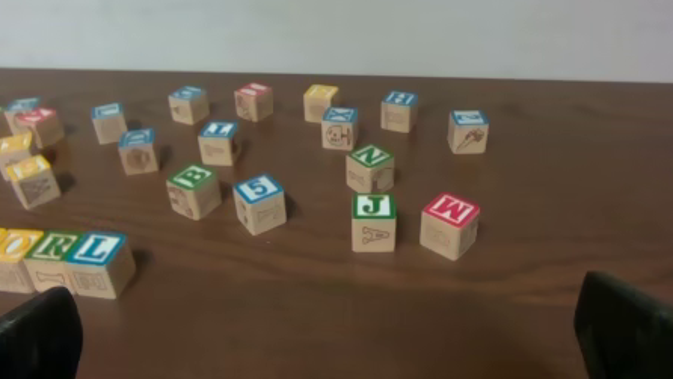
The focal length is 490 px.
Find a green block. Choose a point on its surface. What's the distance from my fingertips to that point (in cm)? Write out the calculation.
Where the fingertips would meet: pixel (315, 327), depth: about 9.5 cm
Green block: pixel (373, 207), depth: about 34.4 cm
Forward = object depth - fingertip depth = 34.4 - 9.5 = 24.9 cm
Right of the fingertips: about 4.0 cm
Down from the fingertips: about 0.8 cm
Distance = sqrt(forward^2 + right^2 + down^2) = sqrt(24.9^2 + 4.0^2 + 0.8^2) = 25.2 cm
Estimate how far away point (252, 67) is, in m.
0.634
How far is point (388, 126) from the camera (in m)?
0.500
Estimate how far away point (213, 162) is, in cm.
45.4
